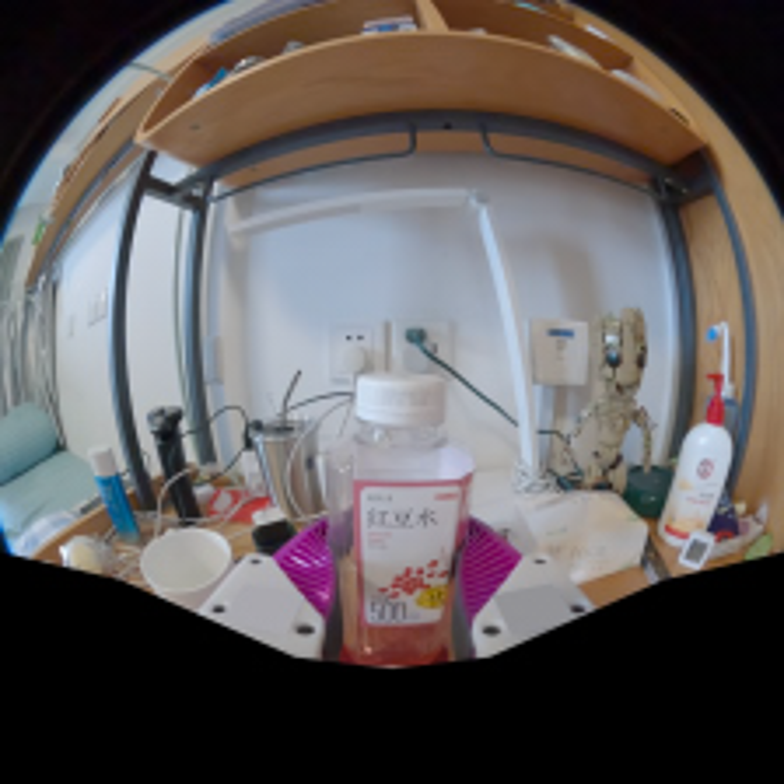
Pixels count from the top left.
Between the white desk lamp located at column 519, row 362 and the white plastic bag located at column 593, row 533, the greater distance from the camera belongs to the white desk lamp.
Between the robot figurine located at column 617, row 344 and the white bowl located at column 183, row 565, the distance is 42.9 cm.
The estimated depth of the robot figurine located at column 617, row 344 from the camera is 23.8 cm.
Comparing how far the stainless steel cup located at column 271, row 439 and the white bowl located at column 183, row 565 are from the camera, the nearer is the white bowl.
